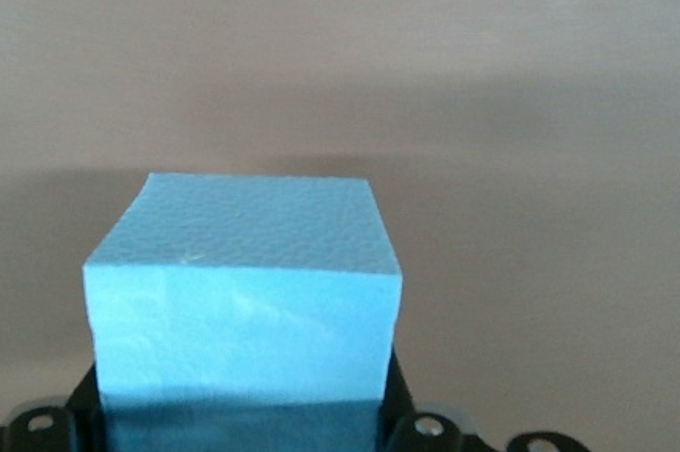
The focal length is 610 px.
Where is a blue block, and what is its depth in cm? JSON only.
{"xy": [244, 292], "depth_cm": 11.3}
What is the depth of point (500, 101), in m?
0.272
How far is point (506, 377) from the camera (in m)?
0.294
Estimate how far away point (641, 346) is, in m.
0.303
